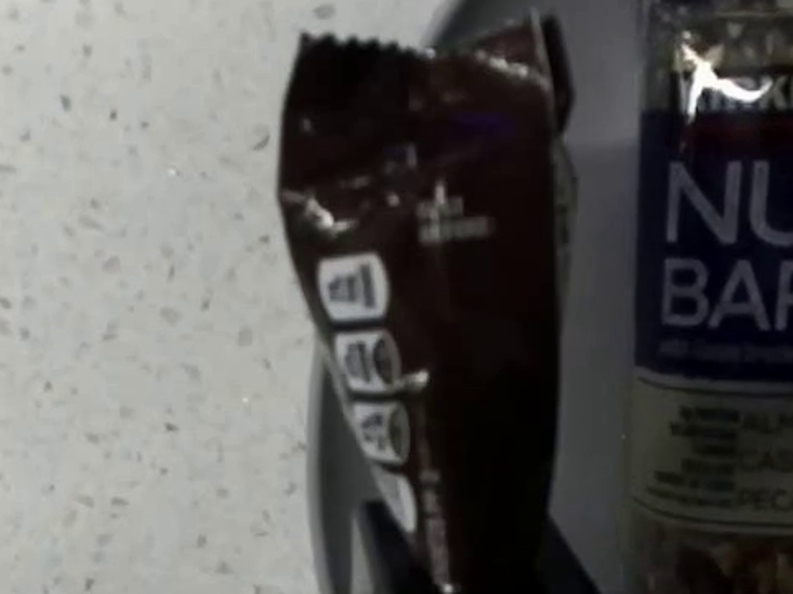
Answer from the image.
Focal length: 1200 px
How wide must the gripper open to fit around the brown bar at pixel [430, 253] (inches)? 1.1 inches
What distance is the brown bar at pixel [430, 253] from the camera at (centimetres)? I'd say 12.6 centimetres.
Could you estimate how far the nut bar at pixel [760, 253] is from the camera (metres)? Maybe 0.174 metres.
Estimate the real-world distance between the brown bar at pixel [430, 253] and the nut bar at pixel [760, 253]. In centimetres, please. My estimate is 7.4 centimetres.
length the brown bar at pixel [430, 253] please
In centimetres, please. Approximately 5.4 centimetres.
